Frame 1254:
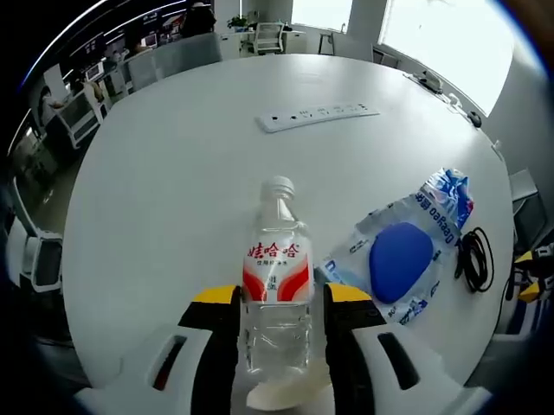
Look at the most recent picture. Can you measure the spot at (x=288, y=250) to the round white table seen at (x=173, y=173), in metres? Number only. 0.201
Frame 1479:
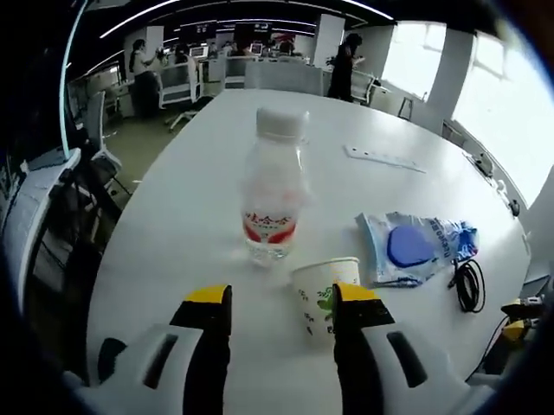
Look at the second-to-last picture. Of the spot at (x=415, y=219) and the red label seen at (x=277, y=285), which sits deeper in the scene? spot at (x=415, y=219)
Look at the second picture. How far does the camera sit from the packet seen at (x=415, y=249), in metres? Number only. 0.232
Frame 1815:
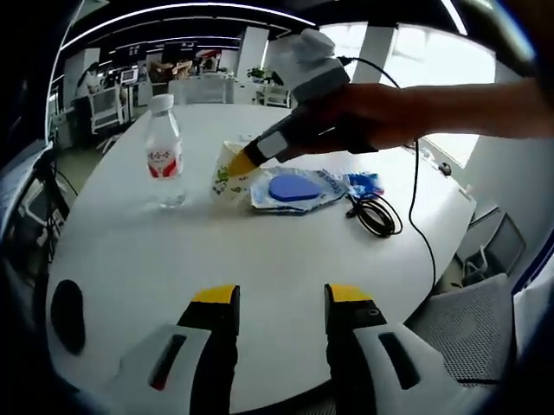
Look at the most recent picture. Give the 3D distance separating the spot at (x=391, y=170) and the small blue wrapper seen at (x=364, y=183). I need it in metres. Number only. 0.309
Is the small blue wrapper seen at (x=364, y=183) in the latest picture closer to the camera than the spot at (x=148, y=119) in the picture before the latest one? Yes
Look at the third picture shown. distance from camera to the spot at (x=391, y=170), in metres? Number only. 0.630
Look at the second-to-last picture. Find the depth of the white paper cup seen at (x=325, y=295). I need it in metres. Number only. 0.151
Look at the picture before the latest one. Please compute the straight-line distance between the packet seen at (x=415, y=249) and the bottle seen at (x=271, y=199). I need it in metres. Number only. 0.258
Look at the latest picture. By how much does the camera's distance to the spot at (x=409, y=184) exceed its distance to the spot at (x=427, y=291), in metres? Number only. 0.346
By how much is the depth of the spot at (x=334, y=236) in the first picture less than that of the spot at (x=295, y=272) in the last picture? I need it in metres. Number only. 0.040
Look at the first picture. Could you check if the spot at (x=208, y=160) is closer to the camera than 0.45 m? Yes
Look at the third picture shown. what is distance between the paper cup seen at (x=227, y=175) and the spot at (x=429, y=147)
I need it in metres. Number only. 2.603
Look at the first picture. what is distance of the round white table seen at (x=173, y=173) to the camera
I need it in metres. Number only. 0.220
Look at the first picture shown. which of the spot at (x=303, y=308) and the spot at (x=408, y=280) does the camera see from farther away spot at (x=408, y=280)
